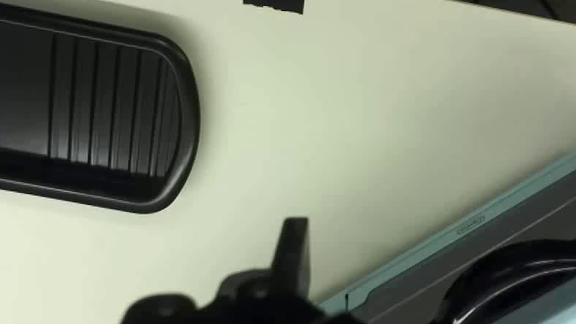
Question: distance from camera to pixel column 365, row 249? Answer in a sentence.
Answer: In this image, the depth of pixel column 365, row 249 is roughly 49.6 centimeters.

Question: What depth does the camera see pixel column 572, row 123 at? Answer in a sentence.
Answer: Relative to the camera, pixel column 572, row 123 sits at a depth of 44.5 centimeters.

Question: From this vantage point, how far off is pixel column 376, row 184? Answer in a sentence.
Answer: As far as I can tell, pixel column 376, row 184 is 47.8 centimeters from the camera.

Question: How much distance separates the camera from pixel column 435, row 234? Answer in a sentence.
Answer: From where the picture was taken, pixel column 435, row 234 is about 47.0 centimeters away.

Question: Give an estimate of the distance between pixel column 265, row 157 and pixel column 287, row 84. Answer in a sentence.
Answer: Measured point to point, pixel column 265, row 157 and pixel column 287, row 84 are 6.8 centimeters apart.

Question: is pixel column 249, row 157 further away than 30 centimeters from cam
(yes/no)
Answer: yes

